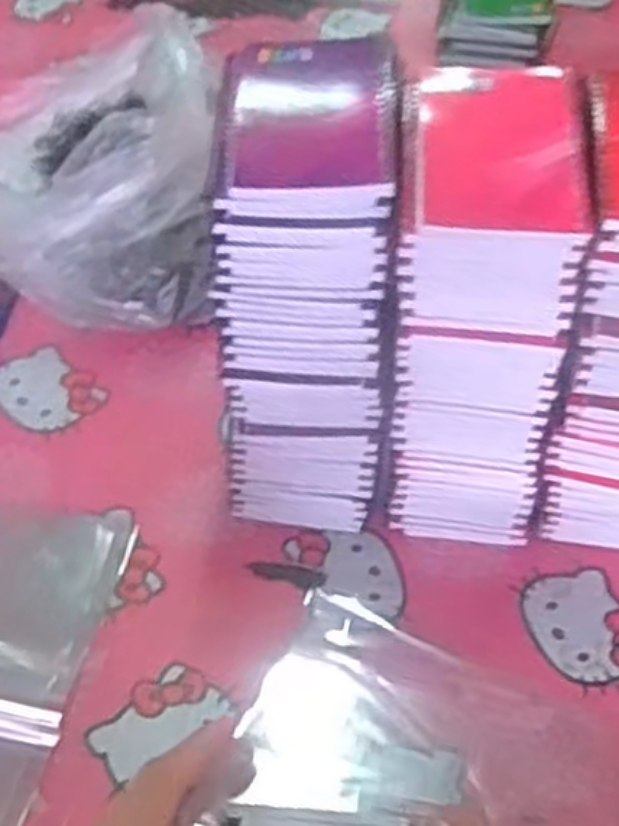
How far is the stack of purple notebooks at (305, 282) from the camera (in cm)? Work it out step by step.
Endpoints: (314, 42), (296, 528)
Real size ≈ 30.1 cm
Size in the image = √((314 - 296)² + (528 - 42)²) = 486 px
Focal length ≈ 1050 px
Depth = focal length × real size / size in the image = 1050 × 30.1 / 486 = 65.0 cm
